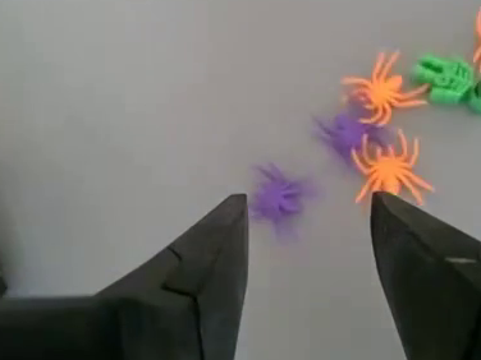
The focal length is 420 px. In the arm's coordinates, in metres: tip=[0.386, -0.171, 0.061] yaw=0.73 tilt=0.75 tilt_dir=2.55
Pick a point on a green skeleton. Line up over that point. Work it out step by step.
Green skeleton: pixel (454, 78)
Where the gripper would land: (329, 245)
Gap right in the picture: about 0.053 m
Gap up in the picture: about 0.062 m
Picture right, in the arm's axes = (cos(yaw), sin(yaw)) = (cos(0.73), sin(0.73)) = (0.745, 0.667)
Picture up, in the arm's axes = (-sin(yaw), cos(yaw)) = (-0.667, 0.745)
Move = gap right * picture right + gap up * picture up = 0.053 * (0.745, 0.667) + 0.062 * (-0.667, 0.745) = (-0.002, 0.082) m
Goal = tip + move = (0.386, -0.171) + (-0.002, 0.082) = (0.384, -0.089) m
Length of the move = sqrt((-0.002)^2 + 0.082^2) = 0.082 m
Lined up before the move (within 0.02 m)? 0.082 >= 0.02, so no
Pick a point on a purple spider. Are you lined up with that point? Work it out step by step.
Purple spider: pixel (280, 193)
Where the gripper would land: (329, 245)
Gap right in the picture: about -0.018 m
Gap up in the picture: about 0.022 m
Picture right, in the arm's axes = (cos(yaw), sin(yaw)) = (cos(0.73), sin(0.73)) = (0.745, 0.667)
Picture up, in the arm's axes = (-sin(yaw), cos(yaw)) = (-0.667, 0.745)
Move = gap right * picture right + gap up * picture up = -0.018 * (0.745, 0.667) + 0.022 * (-0.667, 0.745) = (-0.028, 0.004) m
Goal = tip + move = (0.386, -0.171) + (-0.028, 0.004) = (0.358, -0.167) m
Length of the move = sqrt((-0.028)^2 + 0.004^2) = 0.028 m
Lined up (within 0.02 m)? 0.028 >= 0.02, so no
